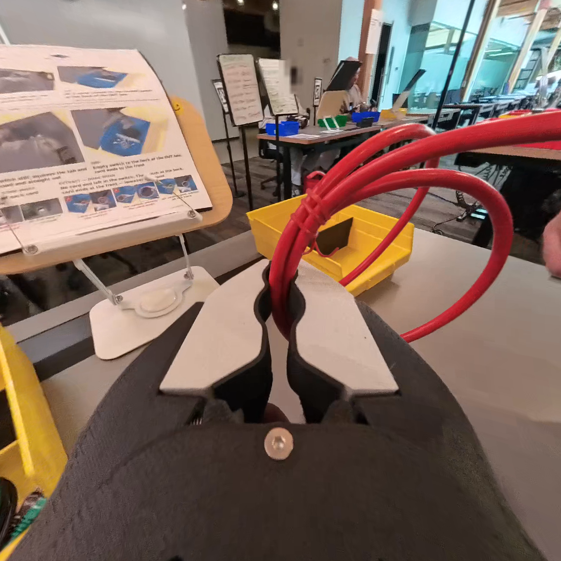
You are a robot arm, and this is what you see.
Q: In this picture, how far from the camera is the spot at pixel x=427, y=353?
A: 346 millimeters
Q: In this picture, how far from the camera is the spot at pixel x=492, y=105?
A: 4430 millimeters
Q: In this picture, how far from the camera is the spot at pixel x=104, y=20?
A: 2935 millimeters
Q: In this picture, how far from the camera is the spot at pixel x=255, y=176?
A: 3941 millimeters
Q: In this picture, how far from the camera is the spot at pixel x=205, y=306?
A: 91 millimeters
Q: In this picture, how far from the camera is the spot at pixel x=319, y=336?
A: 79 millimeters
